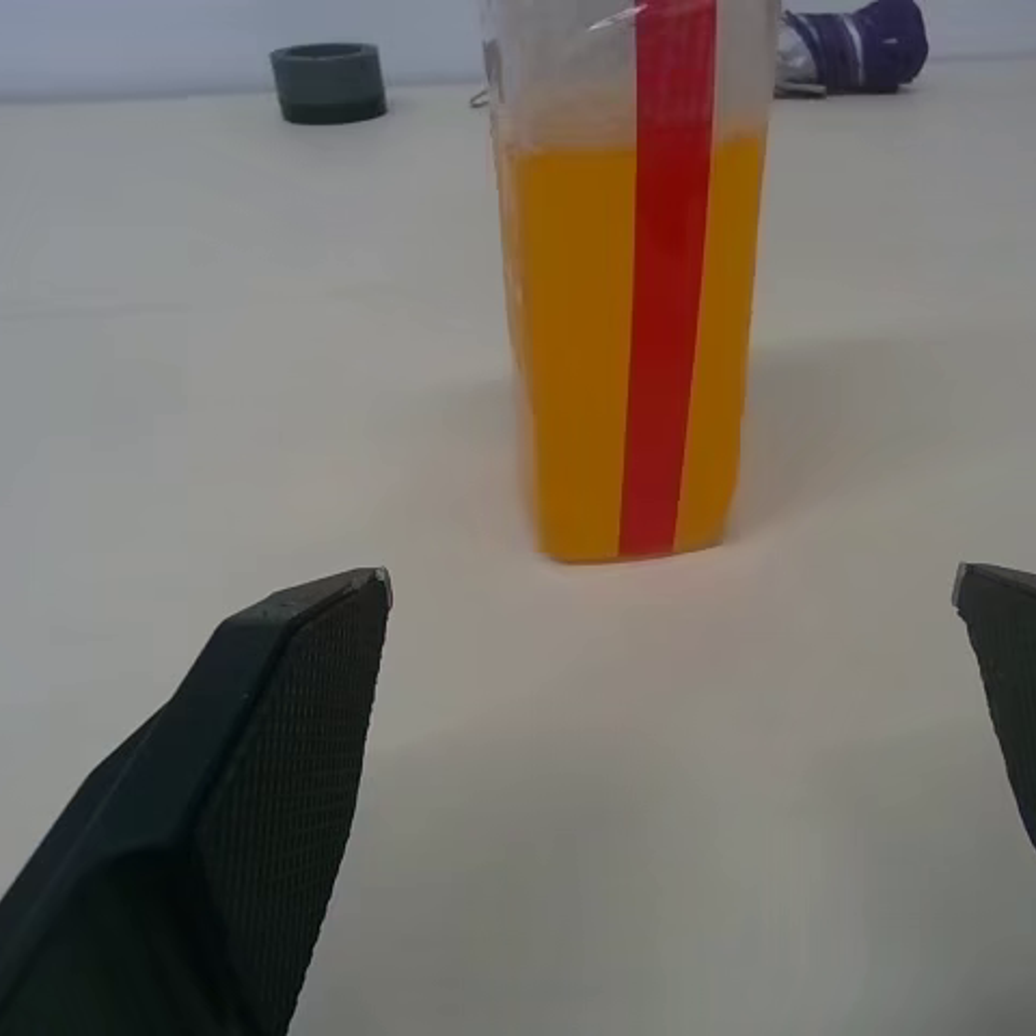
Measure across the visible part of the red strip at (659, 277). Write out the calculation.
True size ≈ 1.2 cm
Edges: (635, 277), (702, 279)
Apparent size = √((702 - 635)² + (279 - 277)²) = 67 px
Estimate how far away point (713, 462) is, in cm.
17.0
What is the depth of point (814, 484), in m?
0.196
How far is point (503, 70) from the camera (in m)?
0.135
